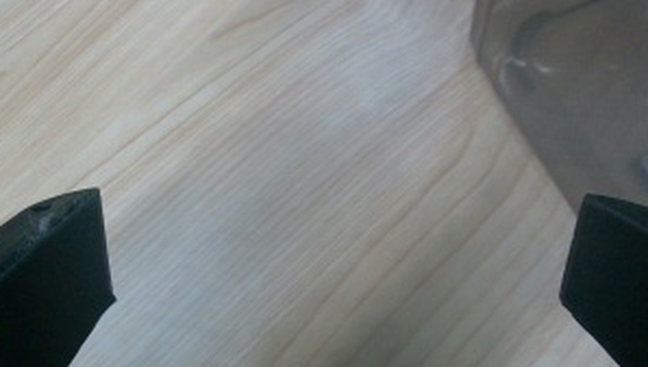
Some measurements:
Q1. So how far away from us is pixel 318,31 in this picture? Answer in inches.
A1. 7.0in

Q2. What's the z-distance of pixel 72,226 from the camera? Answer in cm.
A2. 7.6cm

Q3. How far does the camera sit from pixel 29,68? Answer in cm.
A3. 18.3cm

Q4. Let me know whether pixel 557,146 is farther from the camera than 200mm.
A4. no

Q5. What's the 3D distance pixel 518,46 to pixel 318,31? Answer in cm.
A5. 7.1cm

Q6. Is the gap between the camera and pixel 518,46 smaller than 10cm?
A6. no

